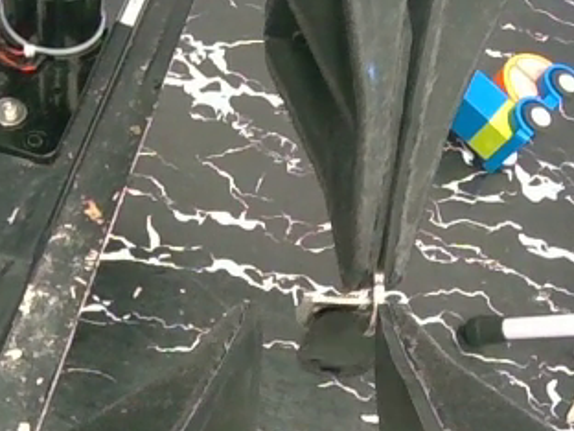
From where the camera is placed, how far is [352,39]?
15.3 centimetres

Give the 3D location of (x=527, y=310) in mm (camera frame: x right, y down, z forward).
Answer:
(168, 66, 495)

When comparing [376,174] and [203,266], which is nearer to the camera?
[376,174]

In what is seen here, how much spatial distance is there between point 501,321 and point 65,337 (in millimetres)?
264

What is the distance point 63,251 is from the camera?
0.433m

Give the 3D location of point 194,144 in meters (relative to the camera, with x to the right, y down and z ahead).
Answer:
(-0.061, -0.047, 0.485)

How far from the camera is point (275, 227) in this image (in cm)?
47.2

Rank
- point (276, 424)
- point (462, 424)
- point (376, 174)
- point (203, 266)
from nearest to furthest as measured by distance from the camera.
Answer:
point (462, 424) < point (376, 174) < point (276, 424) < point (203, 266)

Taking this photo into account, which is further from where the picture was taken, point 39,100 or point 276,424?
point 39,100

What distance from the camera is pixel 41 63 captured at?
47.3 centimetres

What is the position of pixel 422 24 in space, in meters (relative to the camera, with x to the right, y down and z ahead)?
(0.029, -0.041, 0.153)

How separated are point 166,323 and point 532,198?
29.4 cm

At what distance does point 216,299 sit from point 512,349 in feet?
0.662

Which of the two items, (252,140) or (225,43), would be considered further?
(225,43)

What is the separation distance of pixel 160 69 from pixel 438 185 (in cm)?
21.5

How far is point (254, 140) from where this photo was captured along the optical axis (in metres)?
0.500

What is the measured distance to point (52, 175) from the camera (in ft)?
1.482

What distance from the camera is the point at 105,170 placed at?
0.463m

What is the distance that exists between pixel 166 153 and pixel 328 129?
0.308 m

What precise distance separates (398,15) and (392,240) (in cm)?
4.9

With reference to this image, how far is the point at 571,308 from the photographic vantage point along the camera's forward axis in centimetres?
50.5

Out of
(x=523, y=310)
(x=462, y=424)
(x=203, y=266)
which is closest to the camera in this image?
(x=462, y=424)

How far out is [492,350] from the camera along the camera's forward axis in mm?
472
